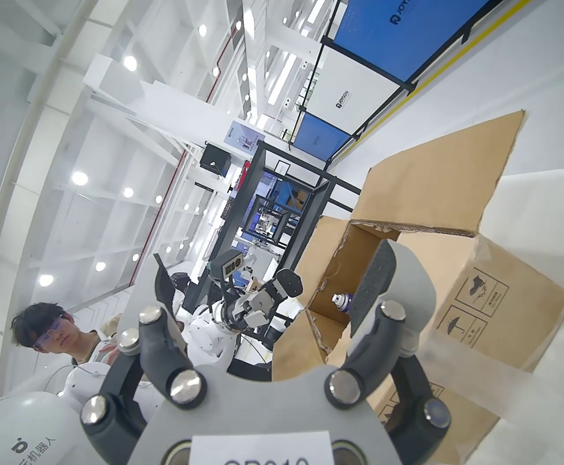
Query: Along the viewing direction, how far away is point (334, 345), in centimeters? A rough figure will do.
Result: 38 centimeters
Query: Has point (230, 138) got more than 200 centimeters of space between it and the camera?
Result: yes
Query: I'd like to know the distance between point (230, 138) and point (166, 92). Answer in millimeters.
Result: 1349 millimeters
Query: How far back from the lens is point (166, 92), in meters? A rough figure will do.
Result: 3.58 meters
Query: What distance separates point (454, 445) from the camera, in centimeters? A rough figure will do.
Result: 19 centimeters
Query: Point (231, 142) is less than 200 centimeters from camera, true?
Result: no
